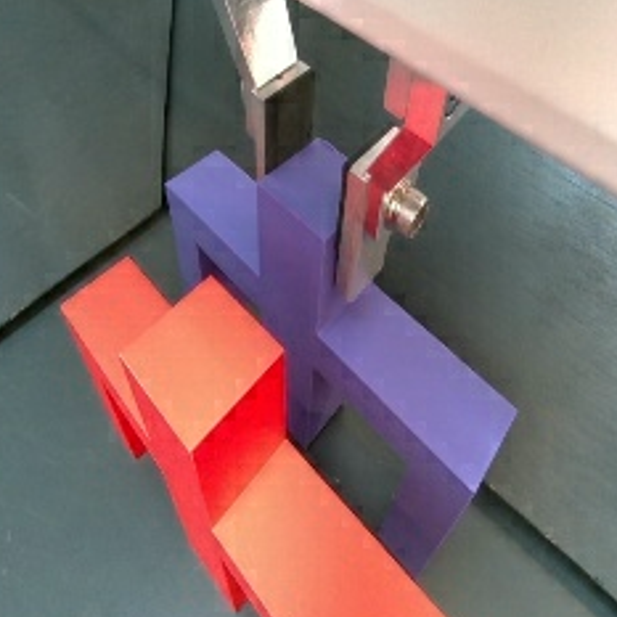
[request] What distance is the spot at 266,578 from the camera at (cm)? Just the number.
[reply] 10.7
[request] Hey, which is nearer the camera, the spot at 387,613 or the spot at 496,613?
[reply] spot at 387,613
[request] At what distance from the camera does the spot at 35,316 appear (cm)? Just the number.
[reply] 23.9
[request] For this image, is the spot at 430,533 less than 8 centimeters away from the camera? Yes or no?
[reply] no
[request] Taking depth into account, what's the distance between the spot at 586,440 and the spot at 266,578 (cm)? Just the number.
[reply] 14.2
